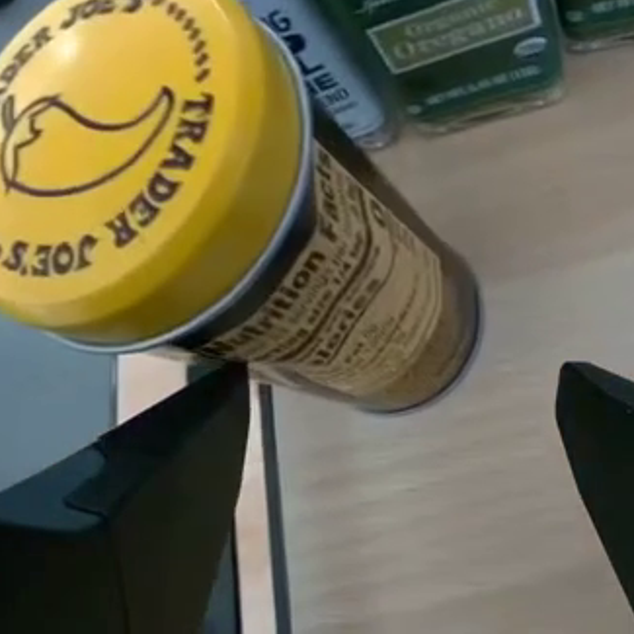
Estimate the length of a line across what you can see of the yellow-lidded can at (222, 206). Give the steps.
Real span ~ 4.2 cm
Edges: (190, 354), (263, 26)
Span in pixels = sqrt((263 - 190)**2 + (354 - 26)**2) = 336 px
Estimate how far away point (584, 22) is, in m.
0.155
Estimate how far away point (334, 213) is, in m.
0.089
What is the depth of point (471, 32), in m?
0.139
